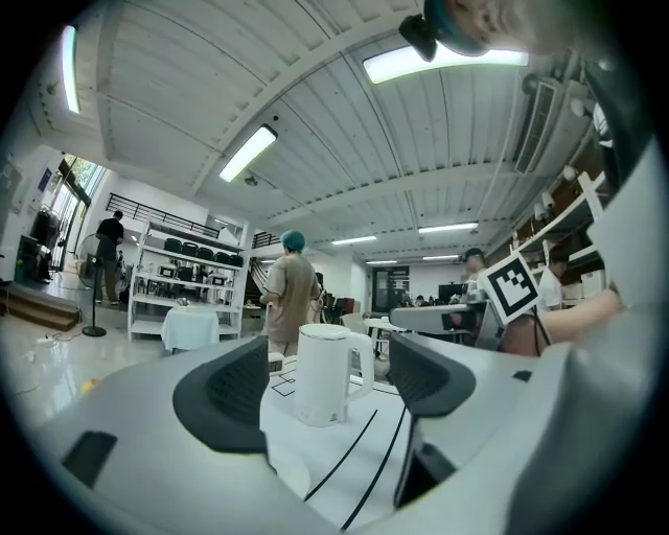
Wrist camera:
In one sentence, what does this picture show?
It shows a gripper's fisheye view of a white jug on a white surface, in a busy room with people and shelves.
How far back is the spot at column 228, row 333 relative to the spot at column 299, row 315, as seen by the camera? Answer in a sentence.
The spot at column 228, row 333 is farther by 136 centimeters.
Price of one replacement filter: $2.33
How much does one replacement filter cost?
One replacement filter costs $2.33.
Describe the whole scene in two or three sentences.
A fisheye view shows a large, bright indoor workspace with a ribbed white ceiling and long fluorescent lights. In front, a white kettle-like jug stands on a white surface with dark lines, between two dark gripper fingers. Several people are around the room, along with white shelving, a standing fan and a black-and-white square marker.
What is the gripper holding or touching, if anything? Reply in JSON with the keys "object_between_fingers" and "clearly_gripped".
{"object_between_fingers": "white kettle-like jug", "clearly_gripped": false}
If you measured from the camera, would the kettle at column 325, row 372 or the spot at column 476, row 208 be closer? Tell me briefly.
The kettle at column 325, row 372, I think.
